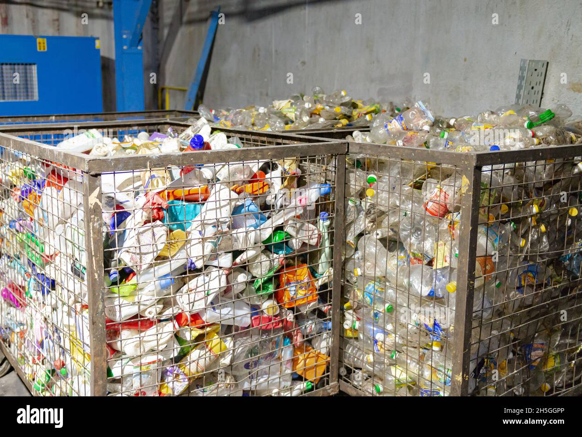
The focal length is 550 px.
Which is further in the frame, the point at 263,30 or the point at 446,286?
the point at 263,30

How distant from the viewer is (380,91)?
13.8 feet

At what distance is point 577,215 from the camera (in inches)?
83.9

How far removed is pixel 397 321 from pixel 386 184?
51 cm

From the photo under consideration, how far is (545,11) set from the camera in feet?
9.80

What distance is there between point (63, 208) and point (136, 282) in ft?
1.13

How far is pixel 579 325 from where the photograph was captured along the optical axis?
226 centimetres

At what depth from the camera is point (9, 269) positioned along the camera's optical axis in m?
2.39

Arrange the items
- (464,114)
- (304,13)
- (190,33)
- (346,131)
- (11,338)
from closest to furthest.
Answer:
(11,338) → (346,131) → (464,114) → (304,13) → (190,33)

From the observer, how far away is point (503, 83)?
3247 millimetres

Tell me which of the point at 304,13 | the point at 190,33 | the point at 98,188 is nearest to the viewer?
the point at 98,188

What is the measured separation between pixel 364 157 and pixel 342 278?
1.58 feet

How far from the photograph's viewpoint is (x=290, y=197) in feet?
6.46

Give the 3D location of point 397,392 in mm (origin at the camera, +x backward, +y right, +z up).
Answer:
(-2098, 404, -657)

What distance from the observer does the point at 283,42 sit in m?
5.45

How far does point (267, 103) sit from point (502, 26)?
2891 millimetres

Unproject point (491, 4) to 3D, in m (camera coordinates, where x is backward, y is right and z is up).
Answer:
(-3.30, 1.19, 1.27)

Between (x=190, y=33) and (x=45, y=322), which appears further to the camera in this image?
(x=190, y=33)

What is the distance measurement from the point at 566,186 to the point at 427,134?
0.58 m

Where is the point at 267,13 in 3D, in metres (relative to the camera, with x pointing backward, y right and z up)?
(-5.66, -0.24, 2.09)

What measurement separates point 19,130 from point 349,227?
5.77 ft

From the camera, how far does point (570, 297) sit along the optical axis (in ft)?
7.15

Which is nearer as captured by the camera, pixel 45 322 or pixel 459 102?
pixel 45 322
